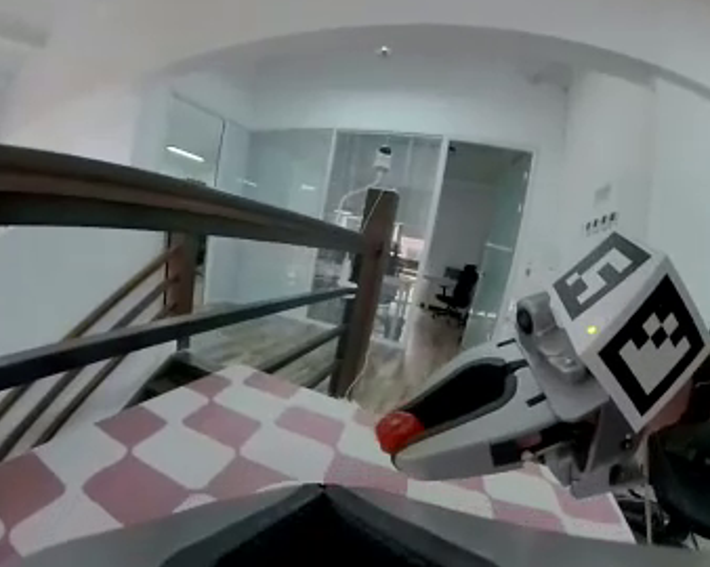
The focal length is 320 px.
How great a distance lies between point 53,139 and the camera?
2.456m

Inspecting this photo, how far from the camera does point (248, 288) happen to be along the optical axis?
3.681m

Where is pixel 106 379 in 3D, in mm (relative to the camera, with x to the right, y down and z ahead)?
(-1543, 553, 1551)

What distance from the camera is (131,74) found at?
1.961 metres

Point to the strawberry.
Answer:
[398, 429]

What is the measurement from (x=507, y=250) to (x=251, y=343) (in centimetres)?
254.5

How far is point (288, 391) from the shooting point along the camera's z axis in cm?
45.2

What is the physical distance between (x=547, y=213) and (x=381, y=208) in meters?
1.956

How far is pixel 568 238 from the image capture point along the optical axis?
2.098m

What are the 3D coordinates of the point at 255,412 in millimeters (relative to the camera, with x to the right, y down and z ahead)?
(-129, 167, 375)

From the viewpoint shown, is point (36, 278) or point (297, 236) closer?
point (297, 236)

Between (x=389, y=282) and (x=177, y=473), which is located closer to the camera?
(x=177, y=473)

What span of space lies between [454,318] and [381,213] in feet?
11.452

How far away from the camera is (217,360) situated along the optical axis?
6.757 feet

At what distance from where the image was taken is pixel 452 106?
2.777 meters

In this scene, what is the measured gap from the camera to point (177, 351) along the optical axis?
1951mm

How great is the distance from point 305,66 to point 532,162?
7.954 feet
